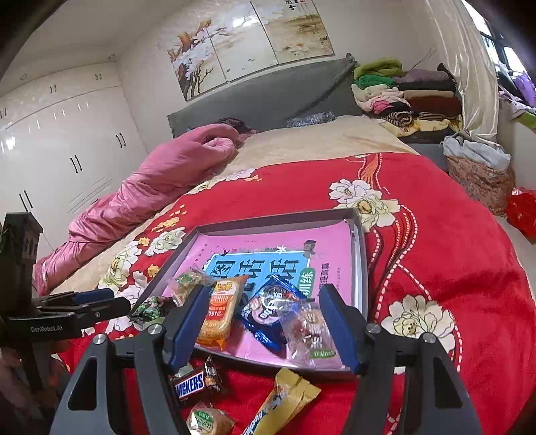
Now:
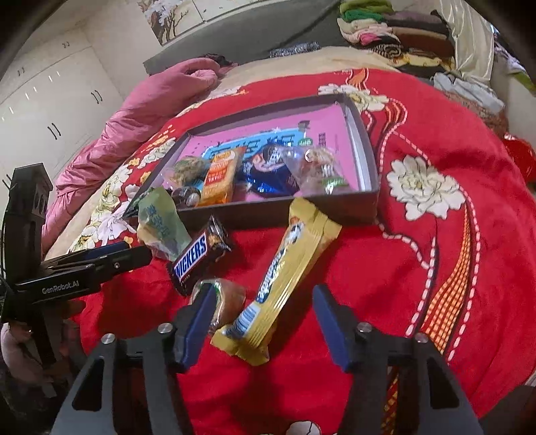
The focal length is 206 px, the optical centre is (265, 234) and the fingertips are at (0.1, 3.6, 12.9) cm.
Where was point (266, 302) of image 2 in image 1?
out of view
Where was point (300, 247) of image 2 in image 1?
[279, 411]
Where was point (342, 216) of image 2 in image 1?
[324, 379]
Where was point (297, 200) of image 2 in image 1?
[283, 370]
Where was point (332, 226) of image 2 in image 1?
[312, 389]
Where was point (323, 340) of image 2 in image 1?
out of view
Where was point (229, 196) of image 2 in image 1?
[227, 338]
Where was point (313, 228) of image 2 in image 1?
[294, 393]
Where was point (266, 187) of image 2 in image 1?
[261, 335]
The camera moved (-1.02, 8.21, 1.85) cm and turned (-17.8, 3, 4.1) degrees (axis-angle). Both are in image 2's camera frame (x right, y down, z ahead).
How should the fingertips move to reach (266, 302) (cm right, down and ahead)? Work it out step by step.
Same point in image 1: out of view, so can't triangulate
Estimated depth ≈ 11.3 cm
Right of the camera ≈ 0.0 cm
Down from the camera ≈ 3.9 cm
Offset = (right, down, depth) - fingertips = (0.0, 3.9, 11.3) - (0.1, 3.6, 12.9) = (-0.1, 0.3, -1.6) cm
Between the fingers? yes
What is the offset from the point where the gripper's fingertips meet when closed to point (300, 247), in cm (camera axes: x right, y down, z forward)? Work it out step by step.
Same point in image 1: (279, 411)
Lens distortion: too large to triangulate
Estimated depth ≈ 12.4 cm
Right of the camera = (x - centre x) * depth / focal length = (300 - 265) * 12.4 / 206 = 2.1 cm
Down from the camera = (y - centre y) * depth / focal length = (247 - 234) * 12.4 / 206 = 0.8 cm
Offset = (right, down, depth) - fingertips = (2.1, 0.8, 12.4) - (0.1, 3.6, 12.9) = (2.0, -2.8, -0.5) cm
Between the fingers? no
